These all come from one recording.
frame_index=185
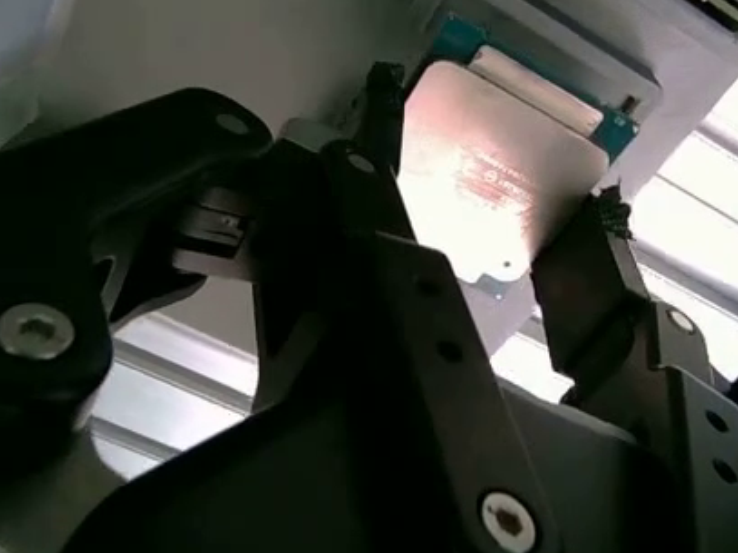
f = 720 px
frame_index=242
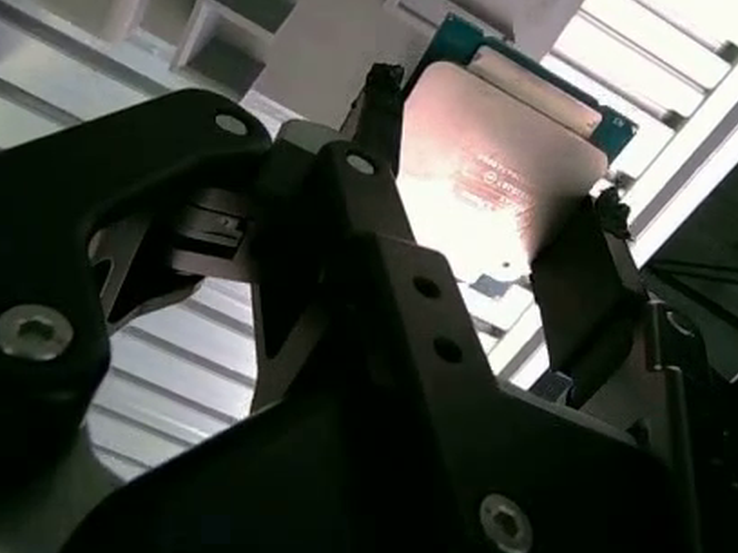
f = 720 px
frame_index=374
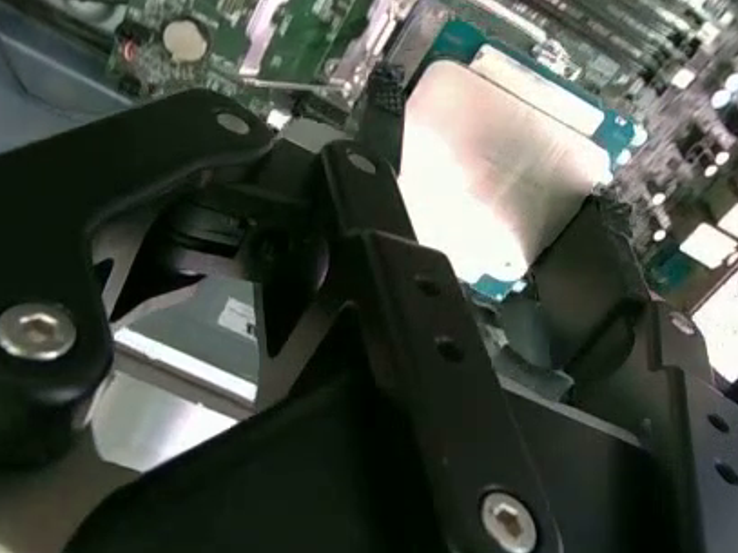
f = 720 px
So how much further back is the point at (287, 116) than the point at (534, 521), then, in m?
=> 0.27 m.
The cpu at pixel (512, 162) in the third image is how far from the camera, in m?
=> 0.14 m.
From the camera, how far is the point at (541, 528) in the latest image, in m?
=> 0.06 m.
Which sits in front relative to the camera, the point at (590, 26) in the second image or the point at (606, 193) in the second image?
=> The point at (606, 193) in the second image.
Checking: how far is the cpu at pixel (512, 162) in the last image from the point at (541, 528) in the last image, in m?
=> 0.09 m.
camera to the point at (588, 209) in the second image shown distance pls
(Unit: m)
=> 0.14 m.
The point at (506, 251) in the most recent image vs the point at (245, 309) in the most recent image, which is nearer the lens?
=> The point at (506, 251) in the most recent image.
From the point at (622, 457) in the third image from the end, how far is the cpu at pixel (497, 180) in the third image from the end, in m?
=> 0.07 m.
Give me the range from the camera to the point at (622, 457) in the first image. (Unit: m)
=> 0.09 m.
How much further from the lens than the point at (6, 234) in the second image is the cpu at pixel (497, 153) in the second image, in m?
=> 0.07 m.
